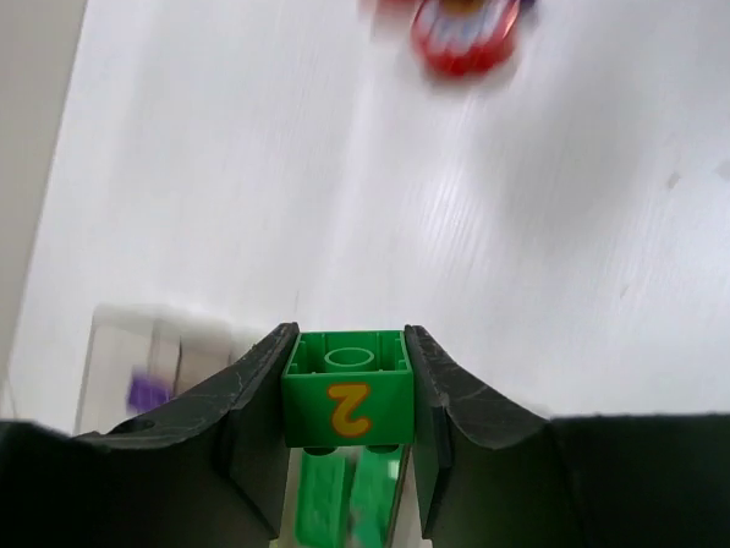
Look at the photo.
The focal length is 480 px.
Along the camera's viewing axis, the point at (x=696, y=222) is 27.2 centimeters out.
Along the camera's viewing axis, the point at (x=125, y=355) is 39.7 centimeters out.
Along the camera's viewing axis, the point at (x=349, y=420) is 11.3 centimeters out.
